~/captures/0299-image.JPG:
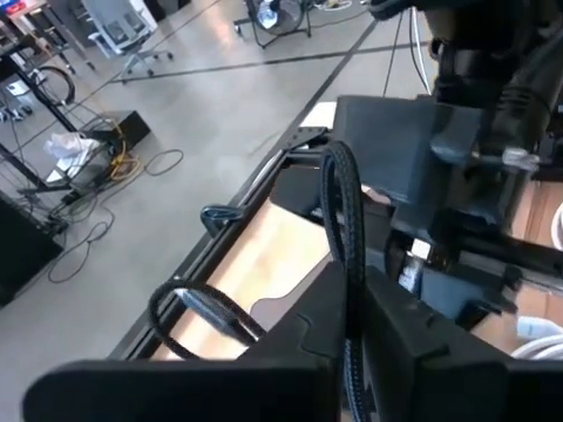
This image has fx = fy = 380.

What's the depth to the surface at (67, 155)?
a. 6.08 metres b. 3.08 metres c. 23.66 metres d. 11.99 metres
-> b
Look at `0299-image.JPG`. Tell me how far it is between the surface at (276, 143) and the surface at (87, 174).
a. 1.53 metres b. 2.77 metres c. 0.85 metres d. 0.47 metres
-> a
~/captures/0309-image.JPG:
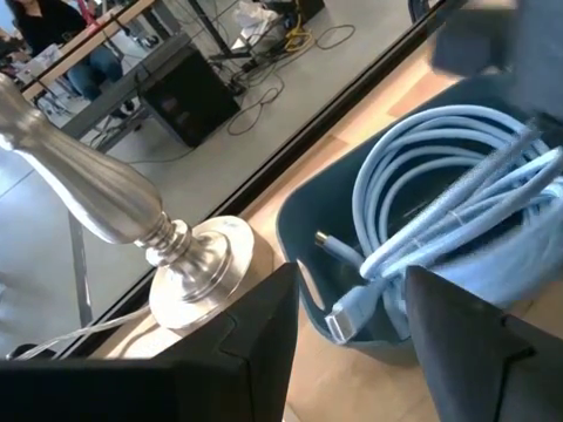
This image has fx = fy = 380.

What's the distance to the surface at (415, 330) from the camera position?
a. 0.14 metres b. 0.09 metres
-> b
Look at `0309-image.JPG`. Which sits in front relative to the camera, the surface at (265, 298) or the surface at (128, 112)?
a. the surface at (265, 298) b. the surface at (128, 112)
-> a
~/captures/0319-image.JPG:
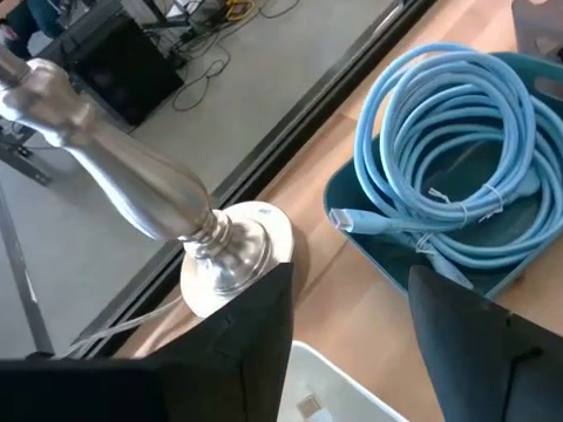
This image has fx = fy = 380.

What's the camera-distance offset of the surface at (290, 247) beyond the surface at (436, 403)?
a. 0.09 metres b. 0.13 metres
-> a
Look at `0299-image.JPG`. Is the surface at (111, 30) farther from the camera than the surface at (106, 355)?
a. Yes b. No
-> a
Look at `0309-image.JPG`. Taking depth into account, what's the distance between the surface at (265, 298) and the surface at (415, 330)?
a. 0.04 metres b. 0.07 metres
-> a
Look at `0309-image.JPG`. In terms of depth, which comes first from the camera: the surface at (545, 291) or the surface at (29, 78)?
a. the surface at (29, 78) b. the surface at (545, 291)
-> b
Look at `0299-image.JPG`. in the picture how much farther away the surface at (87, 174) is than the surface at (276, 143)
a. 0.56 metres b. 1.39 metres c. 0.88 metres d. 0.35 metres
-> a
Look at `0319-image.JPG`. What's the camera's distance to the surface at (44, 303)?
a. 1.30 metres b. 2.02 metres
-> b
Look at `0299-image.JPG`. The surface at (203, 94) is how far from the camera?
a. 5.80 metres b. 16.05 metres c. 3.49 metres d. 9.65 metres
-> c
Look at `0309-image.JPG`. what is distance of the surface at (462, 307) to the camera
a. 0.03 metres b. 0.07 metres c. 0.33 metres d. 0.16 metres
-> b
